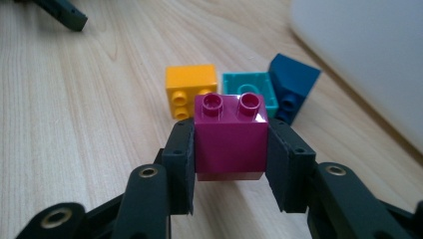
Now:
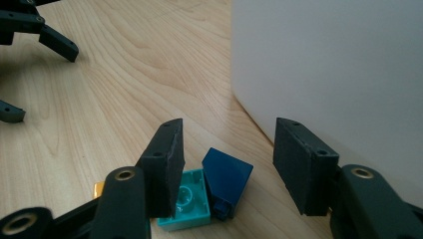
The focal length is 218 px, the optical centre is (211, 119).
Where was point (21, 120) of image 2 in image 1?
[80, 30]
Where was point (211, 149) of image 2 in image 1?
[278, 55]
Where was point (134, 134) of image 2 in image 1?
[189, 52]
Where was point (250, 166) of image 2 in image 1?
[317, 71]
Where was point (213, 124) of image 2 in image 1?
[268, 52]
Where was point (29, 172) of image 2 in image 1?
[91, 70]
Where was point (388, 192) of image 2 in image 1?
on the gripper
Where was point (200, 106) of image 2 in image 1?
[254, 36]
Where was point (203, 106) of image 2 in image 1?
[257, 36]
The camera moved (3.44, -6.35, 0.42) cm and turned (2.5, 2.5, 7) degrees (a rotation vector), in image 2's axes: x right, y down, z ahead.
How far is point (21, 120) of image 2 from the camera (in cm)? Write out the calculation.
In image 1: (80, 30)
Lens distortion: small
Without the rotation = (80, 30) rotated by (-2.5, -2.5, -7) degrees = (59, 56)
Parallax in y = 56 - 120 = -64 px
Pixels from centre = 56 - 119 = -63 px
Depth = (focal length · move down - pixels from centre · move ahead) / parallax = (218 · (-6.35) - (-63) · 0.42) / (-64) = (-1384.3 - (-26.46)) / (-64) = -1357.84 / (-64) = 21.2 cm
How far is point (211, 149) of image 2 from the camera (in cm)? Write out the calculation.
In image 1: (278, 55)
Lens distortion: small
Without the rotation = (278, 55) rotated by (-2.5, -2.5, -7) degrees = (260, 59)
Parallax in y = 59 - 149 = -90 px
Pixels from centre = 59 - 119 = -60 px
Depth = (focal length · move down - pixels from centre · move ahead) / parallax = (218 · (-6.35) - (-60) · 0.42) / (-90) = (-1384.3 - (-25.2)) / (-90) = -1359.1 / (-90) = 15.1 cm
